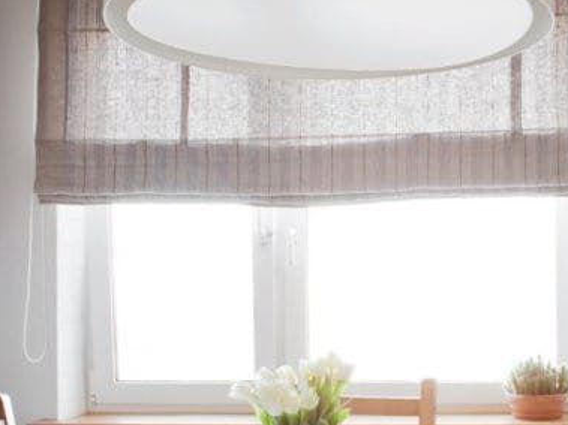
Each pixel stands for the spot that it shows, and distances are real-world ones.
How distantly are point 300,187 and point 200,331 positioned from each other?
64 centimetres

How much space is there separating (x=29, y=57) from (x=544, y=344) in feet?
6.46

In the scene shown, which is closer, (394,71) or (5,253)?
(394,71)

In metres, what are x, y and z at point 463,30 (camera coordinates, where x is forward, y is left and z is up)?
(2.06, -0.34, 0.34)

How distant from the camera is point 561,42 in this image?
3423 millimetres

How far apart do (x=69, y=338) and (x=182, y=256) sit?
0.47 meters

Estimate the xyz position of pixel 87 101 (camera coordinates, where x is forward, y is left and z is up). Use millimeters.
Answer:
(3639, 639, 363)

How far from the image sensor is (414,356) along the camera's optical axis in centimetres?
368

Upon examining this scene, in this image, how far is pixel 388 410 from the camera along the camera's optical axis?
2.95 meters

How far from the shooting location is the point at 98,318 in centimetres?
382

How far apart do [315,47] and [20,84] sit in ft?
6.01

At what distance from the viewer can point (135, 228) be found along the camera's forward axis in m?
3.82

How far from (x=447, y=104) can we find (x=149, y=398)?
56.1 inches

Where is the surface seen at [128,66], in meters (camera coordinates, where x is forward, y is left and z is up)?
(3.63, 0.51, 0.48)

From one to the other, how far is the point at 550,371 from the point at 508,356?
23cm

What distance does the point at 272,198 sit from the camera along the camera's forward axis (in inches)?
140

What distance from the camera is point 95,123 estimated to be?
3.63m

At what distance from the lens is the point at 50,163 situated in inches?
142

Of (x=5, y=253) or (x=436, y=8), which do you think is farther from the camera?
(x=5, y=253)

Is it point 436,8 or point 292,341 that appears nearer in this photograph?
point 436,8

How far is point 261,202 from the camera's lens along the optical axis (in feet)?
11.7
